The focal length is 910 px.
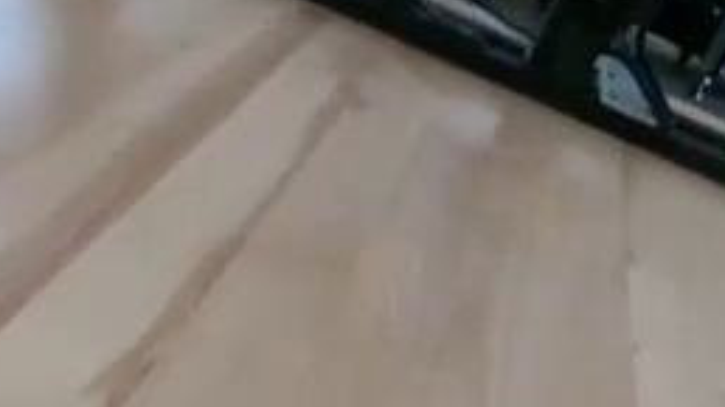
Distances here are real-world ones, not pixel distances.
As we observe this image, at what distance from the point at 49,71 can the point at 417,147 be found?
20.0cm

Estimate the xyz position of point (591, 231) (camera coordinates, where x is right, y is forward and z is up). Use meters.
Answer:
(0.138, 0.534, -0.017)

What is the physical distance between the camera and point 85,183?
15.93 inches

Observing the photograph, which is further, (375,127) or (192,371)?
(375,127)

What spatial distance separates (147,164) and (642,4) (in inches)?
16.03

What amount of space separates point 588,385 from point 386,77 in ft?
0.999

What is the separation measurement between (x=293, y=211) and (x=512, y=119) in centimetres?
26.2

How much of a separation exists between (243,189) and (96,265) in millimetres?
99

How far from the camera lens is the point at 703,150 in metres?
0.690

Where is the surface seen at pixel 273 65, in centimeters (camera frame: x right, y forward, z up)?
(-5.1, 58.1, 8.2)

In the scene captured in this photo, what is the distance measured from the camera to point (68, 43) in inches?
20.22

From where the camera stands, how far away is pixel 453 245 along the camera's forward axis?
0.465 m

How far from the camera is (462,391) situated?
36.2 centimetres

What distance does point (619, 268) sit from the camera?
1.660 feet

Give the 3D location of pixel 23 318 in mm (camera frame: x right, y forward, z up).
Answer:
(-112, 321, -40)

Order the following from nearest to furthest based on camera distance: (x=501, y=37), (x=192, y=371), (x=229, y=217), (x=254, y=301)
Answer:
1. (x=192, y=371)
2. (x=254, y=301)
3. (x=229, y=217)
4. (x=501, y=37)

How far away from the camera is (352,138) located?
1.750 feet

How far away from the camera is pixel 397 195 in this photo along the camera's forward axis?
19.32 inches

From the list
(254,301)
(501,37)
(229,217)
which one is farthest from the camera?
(501,37)

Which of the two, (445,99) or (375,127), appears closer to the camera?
(375,127)

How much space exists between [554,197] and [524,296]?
129mm

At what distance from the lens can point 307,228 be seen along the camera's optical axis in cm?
43.2
